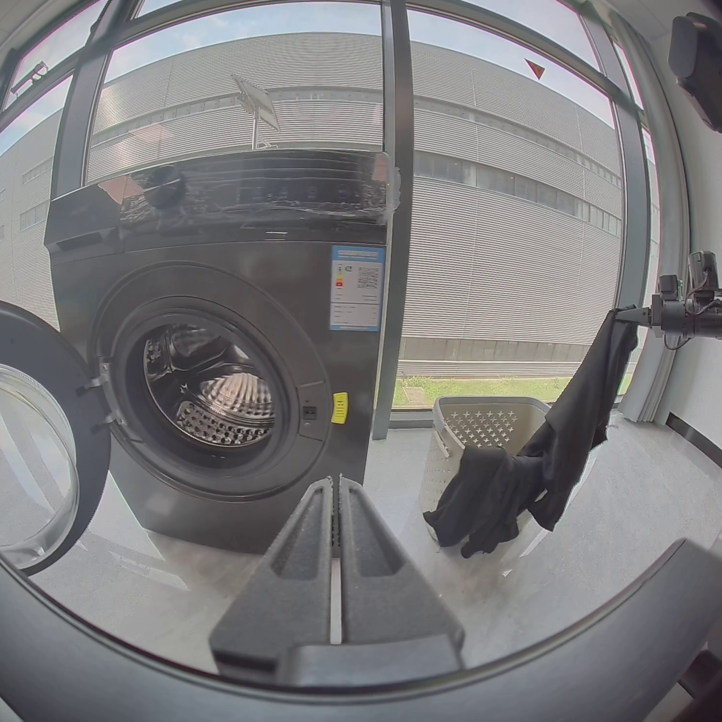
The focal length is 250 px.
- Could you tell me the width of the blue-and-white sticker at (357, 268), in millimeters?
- The blue-and-white sticker at (357, 268) measures 66 mm across.
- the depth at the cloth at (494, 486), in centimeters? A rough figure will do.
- Measured from the camera, the cloth at (494, 486) is 41 cm away.
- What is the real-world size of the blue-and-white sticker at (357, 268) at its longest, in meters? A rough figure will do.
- A ruler laid along the blue-and-white sticker at (357, 268) would read about 0.11 m.
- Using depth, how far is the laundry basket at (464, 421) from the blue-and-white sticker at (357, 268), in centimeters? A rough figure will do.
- The straight-line distance between the laundry basket at (464, 421) and the blue-and-white sticker at (357, 268) is 61 cm.
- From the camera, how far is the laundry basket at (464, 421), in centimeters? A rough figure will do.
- The distance between the lens and the laundry basket at (464, 421) is 68 cm.
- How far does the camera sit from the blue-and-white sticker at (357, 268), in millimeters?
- The distance between the lens and the blue-and-white sticker at (357, 268) is 308 mm.
